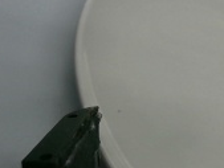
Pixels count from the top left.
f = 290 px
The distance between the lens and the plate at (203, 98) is 6.4 inches.
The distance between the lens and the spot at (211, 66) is 7.1 inches.
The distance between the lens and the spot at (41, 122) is 5.0 inches.
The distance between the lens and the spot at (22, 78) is 5.3 inches.
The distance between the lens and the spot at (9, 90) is 5.1 inches.
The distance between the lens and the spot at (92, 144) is 3.4 inches.
